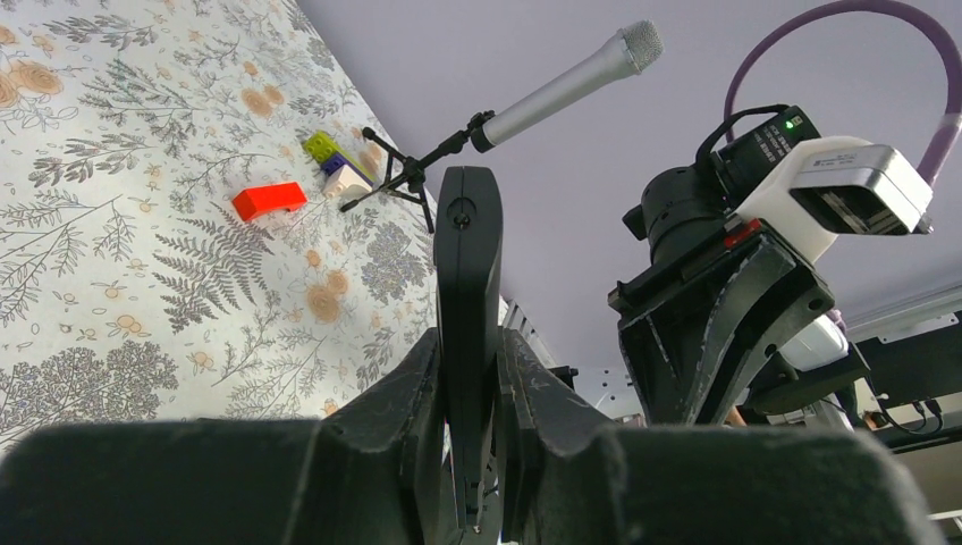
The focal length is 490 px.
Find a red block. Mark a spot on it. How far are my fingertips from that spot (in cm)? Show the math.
Where the fingertips would meet: pixel (476, 339), depth ≈ 14.9 cm
Red block: pixel (266, 199), depth ≈ 50.0 cm
Forward = object depth - fingertip depth = 50.0 - 14.9 = 35.1 cm
Right of the fingertips ≈ -22.2 cm
Down from the fingertips ≈ -9.9 cm
Distance = √(forward² + right² + down²) = √(35.1² + (-22.2)² + (-9.9)²) = 42.7 cm
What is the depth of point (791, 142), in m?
0.297
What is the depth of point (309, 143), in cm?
62.0
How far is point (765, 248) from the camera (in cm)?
24.0
